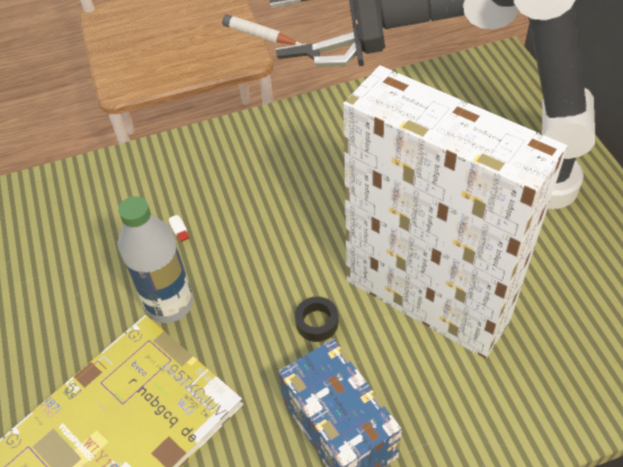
**Please report the distance between the lens and the box at [340, 414]. I need it in inches. Format: JSON**
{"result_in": 28.4}

**Straight-line distance, the spot at pixel [489, 289] to the book at [112, 429], in inches? Format: JSON**
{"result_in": 16.4}

**Distance of the marker at [257, 29] from the lens, in inches? Format: JSON**
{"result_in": 33.4}

**How far is it from the marker at [257, 29] over to the box at [340, 414], in inches? Format: JSON**
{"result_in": 17.1}

**Depth check: which is nearer the camera, the spot at pixel [14, 261] or the book at [112, 429]? Format: JSON**
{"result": "book at [112, 429]"}

**Compared with the spot at pixel [489, 289], is the spot at pixel [590, 159] closer to the camera? Format: JSON**
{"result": false}

